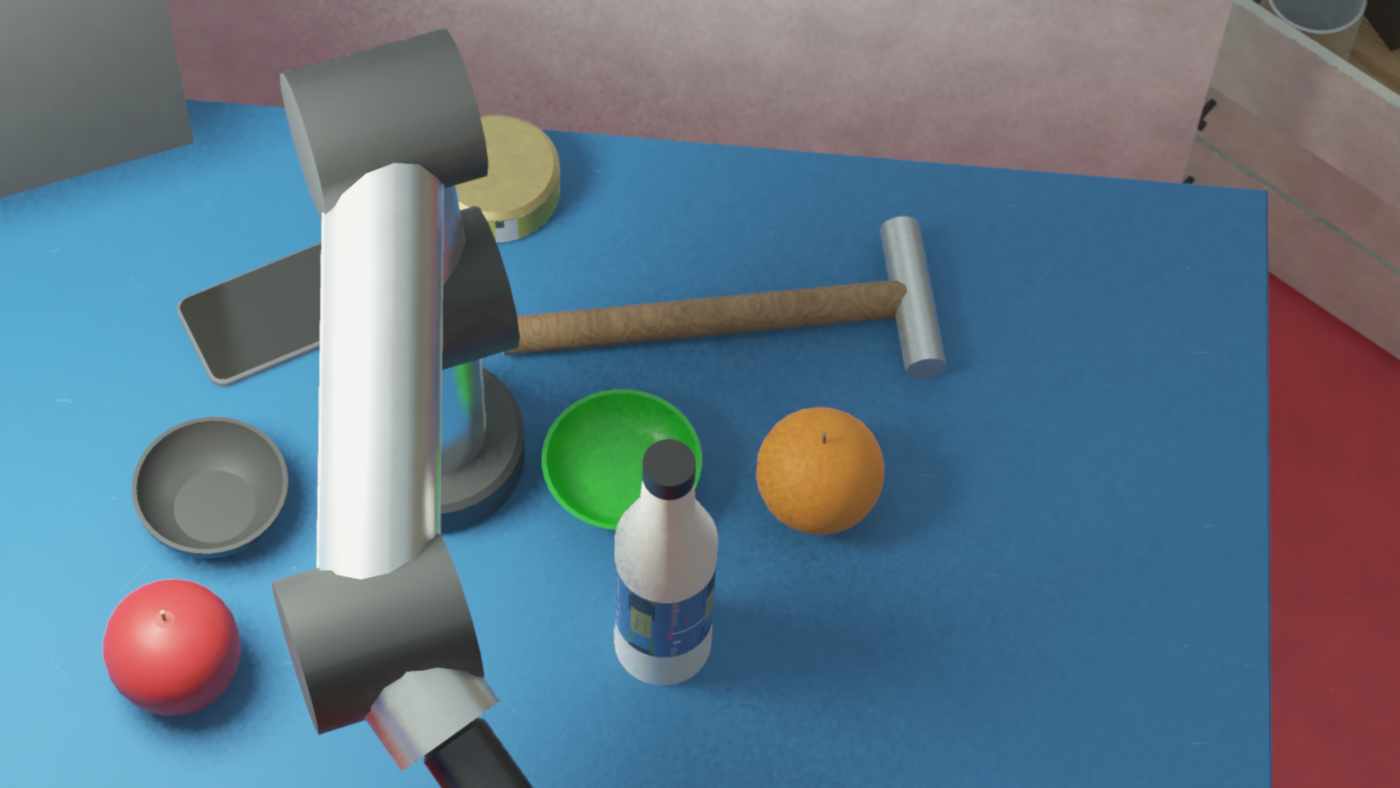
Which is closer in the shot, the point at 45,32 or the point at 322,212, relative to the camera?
the point at 322,212

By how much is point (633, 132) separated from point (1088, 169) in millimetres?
388

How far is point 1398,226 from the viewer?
2.975 metres

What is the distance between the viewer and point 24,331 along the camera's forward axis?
2058 mm

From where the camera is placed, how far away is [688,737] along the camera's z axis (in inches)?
75.83

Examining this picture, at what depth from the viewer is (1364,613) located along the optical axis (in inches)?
117.77

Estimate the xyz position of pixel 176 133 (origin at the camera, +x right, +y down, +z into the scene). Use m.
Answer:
(-0.337, -0.168, 2.031)

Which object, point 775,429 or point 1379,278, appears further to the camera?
point 1379,278

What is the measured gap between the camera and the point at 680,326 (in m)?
2.049

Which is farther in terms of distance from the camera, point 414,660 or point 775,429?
point 775,429

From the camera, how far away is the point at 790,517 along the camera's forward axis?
1.958m

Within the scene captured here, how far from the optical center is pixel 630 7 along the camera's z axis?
99.89 inches

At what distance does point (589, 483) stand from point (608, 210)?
0.211 meters

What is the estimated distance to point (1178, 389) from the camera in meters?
2.059

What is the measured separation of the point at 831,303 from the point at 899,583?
0.646 feet

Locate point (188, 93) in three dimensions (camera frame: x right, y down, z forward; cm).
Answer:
(-43.7, -25.7, 269.5)

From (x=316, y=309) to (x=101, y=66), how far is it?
22.2 cm

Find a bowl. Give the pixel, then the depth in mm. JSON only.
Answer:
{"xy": [609, 451], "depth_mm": 2020}
